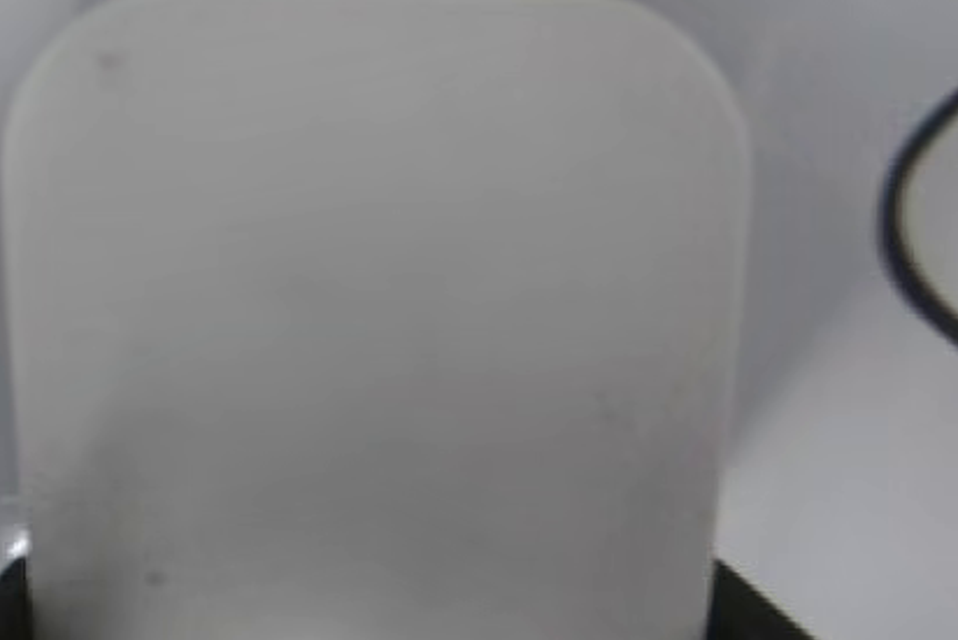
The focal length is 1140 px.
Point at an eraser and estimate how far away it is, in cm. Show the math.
Pixel: (368, 408)
Opposite edges: (22, 487), (717, 487)
Apparent span = 717 - 22 = 695 px
Real span ≈ 6.0 cm
Distance from the camera = focal length * real span / apparent span = 1140 * 6.0 / 695 = 9.8 cm
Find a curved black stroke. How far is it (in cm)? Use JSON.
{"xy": [896, 222], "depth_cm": 14.0}
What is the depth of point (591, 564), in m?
0.099
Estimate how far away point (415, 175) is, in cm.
9.1
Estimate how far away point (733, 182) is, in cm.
9.2
